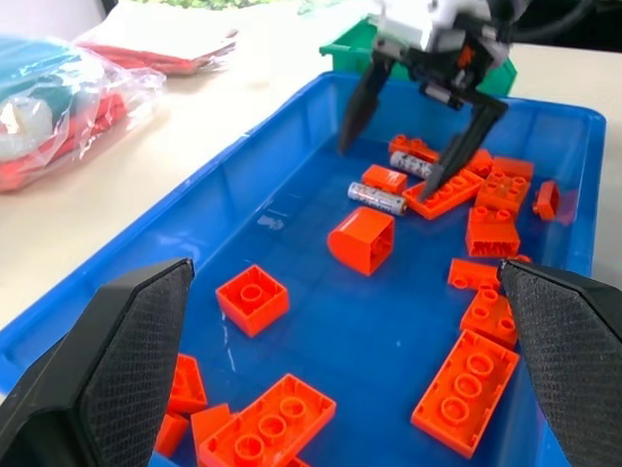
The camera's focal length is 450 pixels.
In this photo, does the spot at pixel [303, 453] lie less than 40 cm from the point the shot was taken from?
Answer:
yes
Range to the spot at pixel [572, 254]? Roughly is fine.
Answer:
21 cm, roughly.
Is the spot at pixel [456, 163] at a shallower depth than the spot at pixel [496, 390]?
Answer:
no
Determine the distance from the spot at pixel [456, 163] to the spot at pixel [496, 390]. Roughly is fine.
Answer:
15 cm
